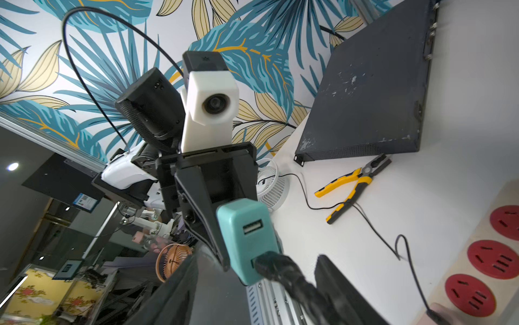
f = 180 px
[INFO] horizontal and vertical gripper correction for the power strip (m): 0.23 to the right, 0.12 down
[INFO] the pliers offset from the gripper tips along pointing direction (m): 0.27
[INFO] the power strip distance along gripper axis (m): 0.06
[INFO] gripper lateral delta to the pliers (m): 0.22 to the right
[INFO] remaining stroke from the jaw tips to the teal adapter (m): 0.02
